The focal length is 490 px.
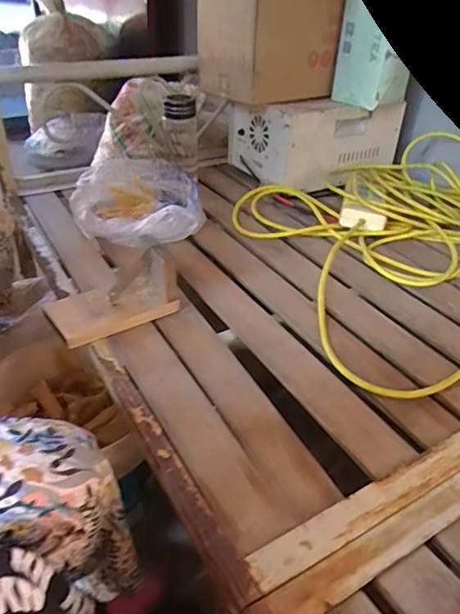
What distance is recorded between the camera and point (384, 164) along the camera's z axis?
1.076 meters

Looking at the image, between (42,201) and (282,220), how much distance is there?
489 millimetres

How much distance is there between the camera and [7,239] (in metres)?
0.797

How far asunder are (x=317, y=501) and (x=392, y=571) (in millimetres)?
87

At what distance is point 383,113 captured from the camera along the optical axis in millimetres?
1008

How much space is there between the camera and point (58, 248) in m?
0.803

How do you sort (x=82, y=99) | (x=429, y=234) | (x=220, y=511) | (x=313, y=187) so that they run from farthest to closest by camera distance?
(x=82, y=99) > (x=313, y=187) > (x=429, y=234) > (x=220, y=511)

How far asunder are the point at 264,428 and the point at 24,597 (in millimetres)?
271

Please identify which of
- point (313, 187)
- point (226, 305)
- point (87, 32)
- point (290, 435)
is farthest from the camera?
point (87, 32)

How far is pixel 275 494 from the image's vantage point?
1.515 feet

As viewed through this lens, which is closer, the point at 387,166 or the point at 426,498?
the point at 426,498

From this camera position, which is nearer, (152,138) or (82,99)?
(152,138)

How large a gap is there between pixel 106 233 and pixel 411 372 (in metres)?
0.513

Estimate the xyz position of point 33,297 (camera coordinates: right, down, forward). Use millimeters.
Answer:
(-383, -18, 945)

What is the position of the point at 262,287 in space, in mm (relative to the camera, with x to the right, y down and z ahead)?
(49, -29, 731)

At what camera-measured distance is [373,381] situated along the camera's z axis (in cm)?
58.0

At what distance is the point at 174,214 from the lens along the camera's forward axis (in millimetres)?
808

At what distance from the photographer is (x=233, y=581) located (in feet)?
1.283

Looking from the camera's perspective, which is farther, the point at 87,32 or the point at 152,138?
the point at 87,32

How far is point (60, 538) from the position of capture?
40.1cm

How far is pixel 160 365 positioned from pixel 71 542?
0.222 meters

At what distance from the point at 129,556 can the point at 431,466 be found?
13.01 inches

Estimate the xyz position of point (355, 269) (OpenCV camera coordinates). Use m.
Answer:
(0.205, -0.061, 0.792)
